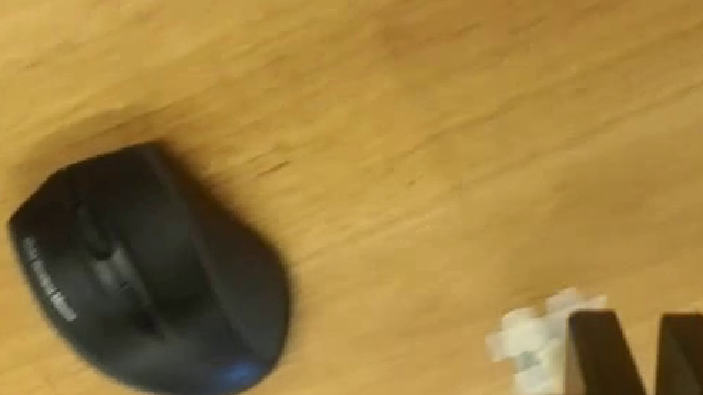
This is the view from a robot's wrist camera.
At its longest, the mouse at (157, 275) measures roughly 10 cm.
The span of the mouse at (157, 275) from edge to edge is 7 cm.
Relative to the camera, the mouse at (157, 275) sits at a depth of 34 cm.
